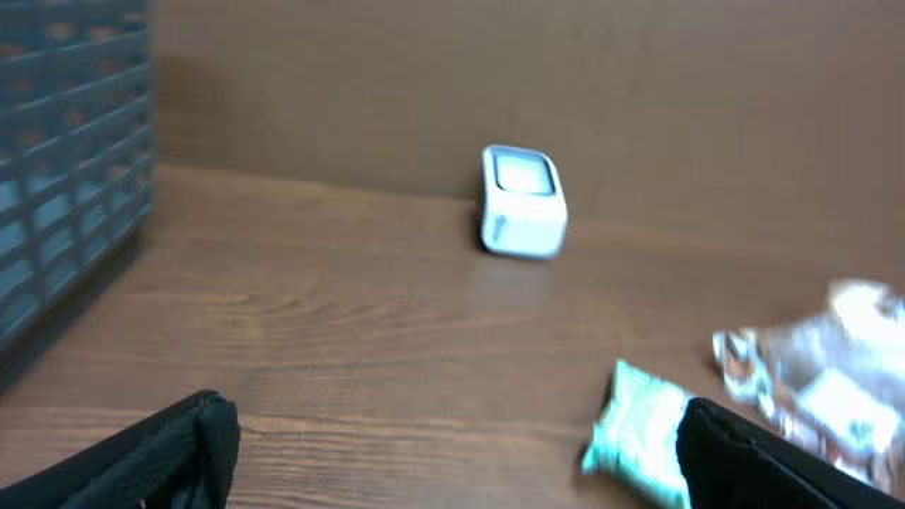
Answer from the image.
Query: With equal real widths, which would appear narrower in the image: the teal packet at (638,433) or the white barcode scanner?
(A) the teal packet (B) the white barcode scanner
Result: B
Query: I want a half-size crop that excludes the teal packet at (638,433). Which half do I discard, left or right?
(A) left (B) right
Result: B
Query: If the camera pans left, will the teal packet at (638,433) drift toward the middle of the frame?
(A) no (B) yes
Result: A
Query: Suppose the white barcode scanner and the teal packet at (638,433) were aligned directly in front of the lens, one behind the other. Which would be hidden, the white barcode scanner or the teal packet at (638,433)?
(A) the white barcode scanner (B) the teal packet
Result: A
